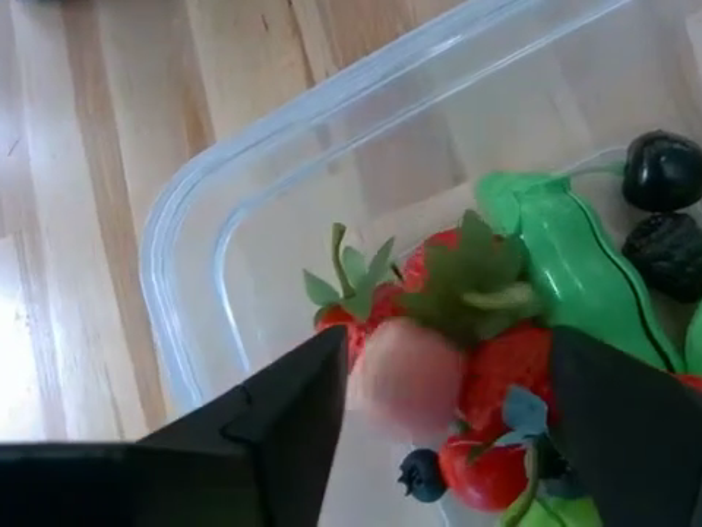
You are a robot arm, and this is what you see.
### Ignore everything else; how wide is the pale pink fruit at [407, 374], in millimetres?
27 millimetres

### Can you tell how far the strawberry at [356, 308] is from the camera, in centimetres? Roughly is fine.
13 centimetres

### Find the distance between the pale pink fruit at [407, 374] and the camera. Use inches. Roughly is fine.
5 inches

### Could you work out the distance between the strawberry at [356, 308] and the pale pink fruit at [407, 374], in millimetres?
26 millimetres

